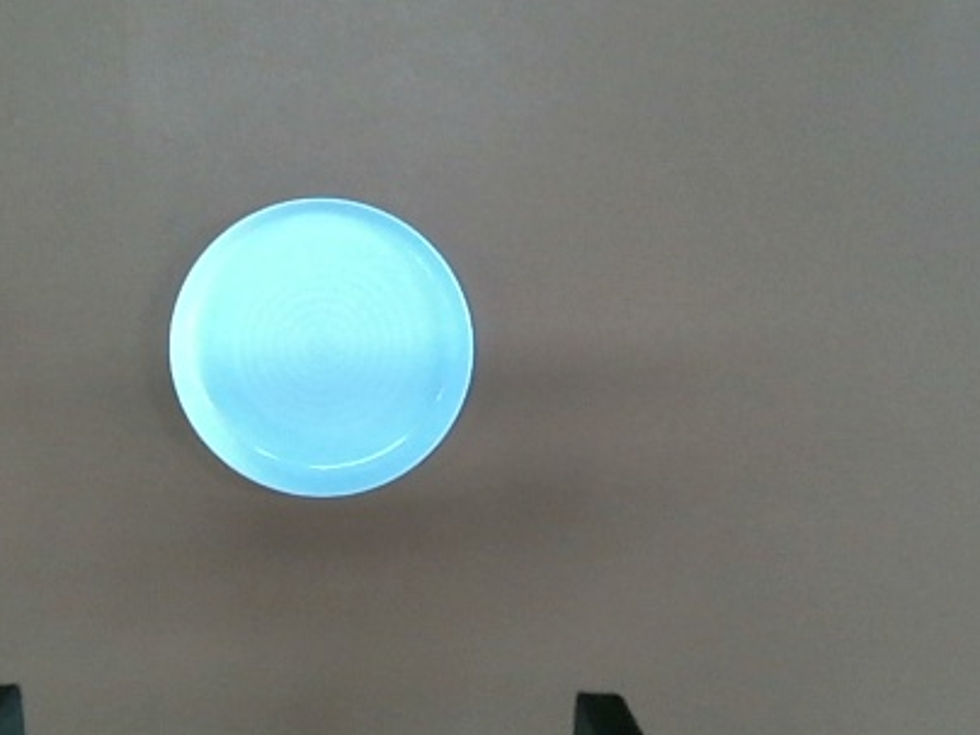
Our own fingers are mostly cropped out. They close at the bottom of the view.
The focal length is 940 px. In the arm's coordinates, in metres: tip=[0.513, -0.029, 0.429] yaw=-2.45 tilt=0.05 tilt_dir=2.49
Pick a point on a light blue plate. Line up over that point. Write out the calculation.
Light blue plate: pixel (323, 321)
Where the gripper would land: (337, 353)
Gap right in the picture ~ -0.008 m
Gap up in the picture ~ 0.021 m
Picture right, in the arm's axes = (cos(yaw), sin(yaw)) = (cos(-2.45), sin(-2.45)) = (-0.770, -0.638)
Picture up, in the arm's axes = (-sin(yaw), cos(yaw)) = (0.638, -0.770)
Move = gap right * picture right + gap up * picture up = -0.008 * (-0.770, -0.638) + 0.021 * (0.638, -0.770) = (0.020, -0.011) m
New position = tip + move = (0.513, -0.029) + (0.020, -0.011) = (0.533, -0.040) m
Distance to move = sqrt(0.020**2 + (-0.011)**2) = 0.023 m
Already lined up (within 0.02 m)? 0.023 >= 0.02, so no
